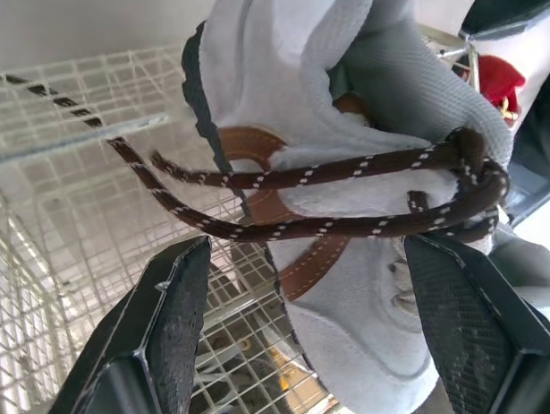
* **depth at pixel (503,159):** 8.2 centimeters
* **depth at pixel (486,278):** 6.9 centimeters
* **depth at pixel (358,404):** 12.4 centimeters
